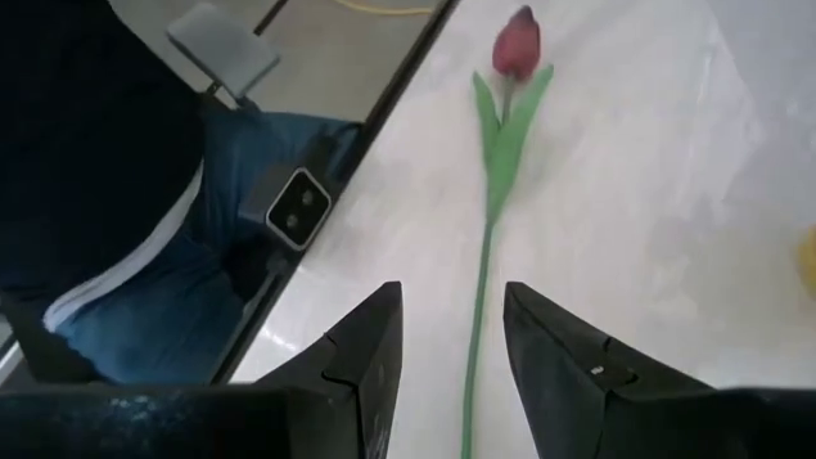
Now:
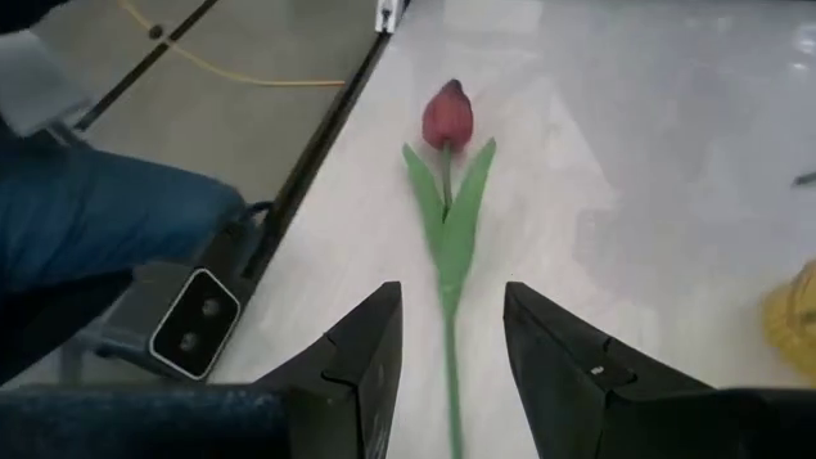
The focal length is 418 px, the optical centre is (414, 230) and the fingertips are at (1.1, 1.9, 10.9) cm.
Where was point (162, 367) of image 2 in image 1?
[275, 235]
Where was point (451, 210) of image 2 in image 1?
[503, 129]
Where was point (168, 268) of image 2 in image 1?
[279, 168]
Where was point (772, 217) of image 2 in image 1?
out of view
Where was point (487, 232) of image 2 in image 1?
[539, 149]
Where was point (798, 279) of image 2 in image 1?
out of view
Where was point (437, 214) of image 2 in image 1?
[493, 132]
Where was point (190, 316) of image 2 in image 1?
[293, 203]
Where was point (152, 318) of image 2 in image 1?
[267, 200]
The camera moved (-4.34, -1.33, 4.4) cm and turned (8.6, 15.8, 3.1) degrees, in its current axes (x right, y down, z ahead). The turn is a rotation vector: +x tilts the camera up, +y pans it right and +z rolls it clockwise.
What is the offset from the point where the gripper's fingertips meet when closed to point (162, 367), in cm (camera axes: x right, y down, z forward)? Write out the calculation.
Same point in image 1: (275, 235)
Lens distortion: small
With the camera's turn undone = (275, 235) rotated by (-8.6, -15.8, -3.1) degrees = (129, 317)
Disparity in y = 317 - 367 = -50 px
Pixels from centre = 317 - 230 = 87 px
Depth = (focal length * move down - pixels from centre * move ahead) / disparity = (418 * (-1.33) - 87 * 4.4) / (-50) = (-555.94 - 382.8) / (-50) = -938.74 / (-50) = 18.8 cm
Right of the camera: about -11.5 cm
Down from the camera: about 6.2 cm
Offset = (right, down, depth) - fingertips = (-11.5, 6.2, 18.8) - (1.1, 1.9, 10.9) = (-12.6, 4.3, 7.9) cm
Would the fingertips close on that exact spot? no
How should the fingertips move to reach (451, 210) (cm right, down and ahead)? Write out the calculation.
Same point in image 1: (503, 129)
Lens distortion: small
With the camera's turn undone = (503, 129) rotated by (-8.6, -15.8, -3.1) degrees = (382, 194)
Disparity in x = 382 - 451 = -69 px
Pixels from centre = 382 - 414 = -32 px
Depth = (focal length * move right - pixels from centre * move ahead) / disparity = (418 * (-4.34) - (-32) * 4.4) / (-69) = (-1814.12 - (-140.8)) / (-69) = -1673.32 / (-69) = 24.3 cm
Right of the camera = (x - centre x) * depth / focal length = (451 - 414) * 24.3 / 418 = 2.2 cm
Down from the camera = (y - centre y) * depth / focal length = (210 - 230) * 24.3 / 418 = -1.2 cm
Offset = (right, down, depth) - fingertips = (2.2, -1.2, 24.3) - (1.1, 1.9, 10.9) = (1.1, -3.1, 13.4) cm
Would the fingertips close on that exact spot? no
